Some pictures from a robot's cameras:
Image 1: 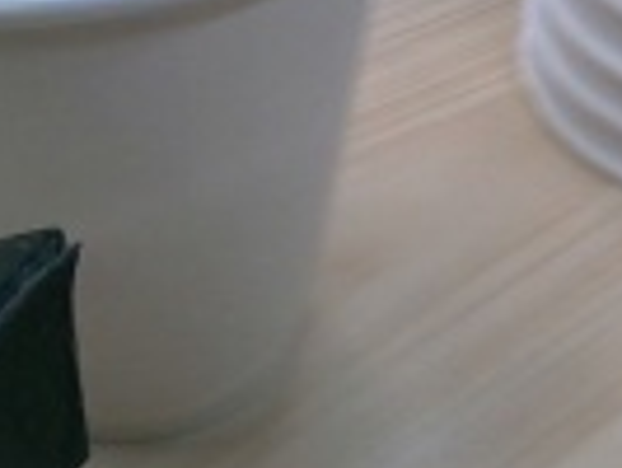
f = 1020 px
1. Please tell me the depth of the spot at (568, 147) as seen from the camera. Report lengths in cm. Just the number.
21.5
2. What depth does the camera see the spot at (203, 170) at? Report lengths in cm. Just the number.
12.0
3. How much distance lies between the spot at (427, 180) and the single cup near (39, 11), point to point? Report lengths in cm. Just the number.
12.5
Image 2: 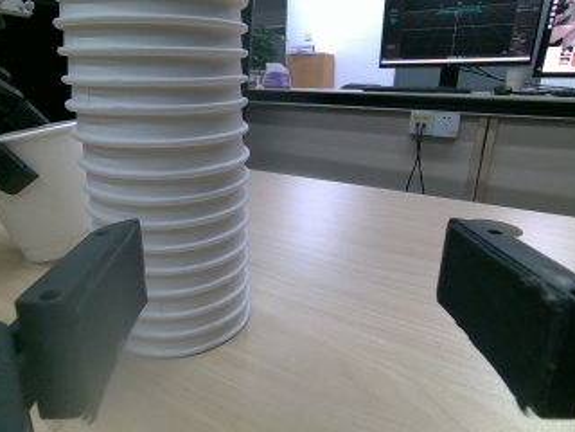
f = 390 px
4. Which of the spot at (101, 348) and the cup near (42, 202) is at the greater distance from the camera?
cup near (42, 202)
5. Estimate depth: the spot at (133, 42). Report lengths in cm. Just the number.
14.6
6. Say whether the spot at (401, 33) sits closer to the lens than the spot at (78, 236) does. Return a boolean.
False
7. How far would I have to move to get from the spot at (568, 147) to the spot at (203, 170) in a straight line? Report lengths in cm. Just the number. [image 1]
11.7
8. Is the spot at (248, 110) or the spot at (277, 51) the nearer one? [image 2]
spot at (248, 110)
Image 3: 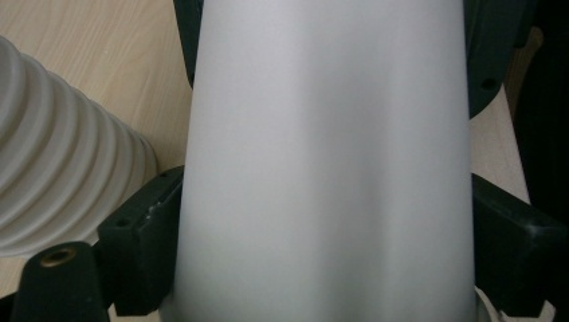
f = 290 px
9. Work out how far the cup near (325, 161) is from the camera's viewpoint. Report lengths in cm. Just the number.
5.4
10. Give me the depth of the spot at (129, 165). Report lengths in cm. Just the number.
15.8
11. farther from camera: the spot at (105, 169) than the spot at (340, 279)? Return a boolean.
True
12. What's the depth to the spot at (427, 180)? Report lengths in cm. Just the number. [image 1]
20.9
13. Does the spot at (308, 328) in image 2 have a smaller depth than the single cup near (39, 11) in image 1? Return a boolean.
False
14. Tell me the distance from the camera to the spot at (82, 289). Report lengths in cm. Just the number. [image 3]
5.3
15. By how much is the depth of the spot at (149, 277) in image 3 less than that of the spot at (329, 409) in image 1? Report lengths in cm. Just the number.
10.5
